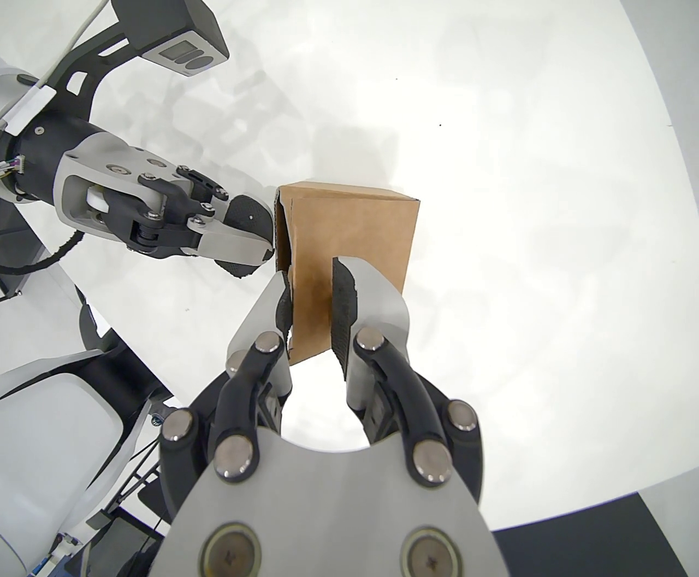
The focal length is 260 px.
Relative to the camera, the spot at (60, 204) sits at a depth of 129mm.
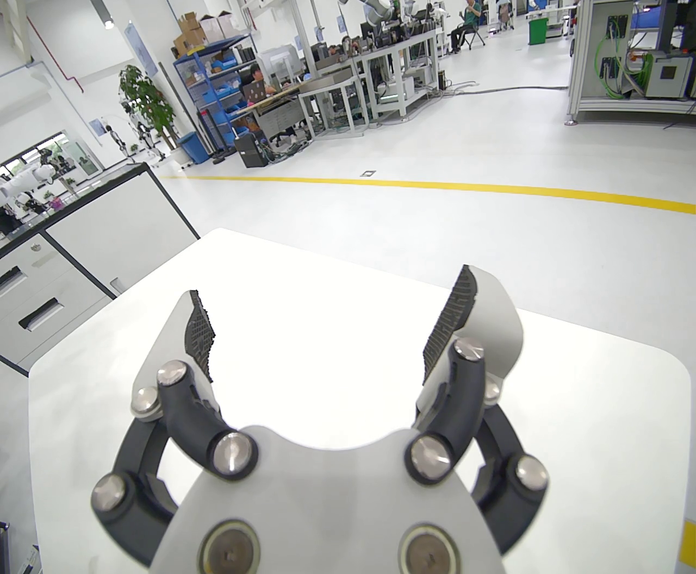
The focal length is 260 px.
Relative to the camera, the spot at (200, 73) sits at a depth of 4056mm.
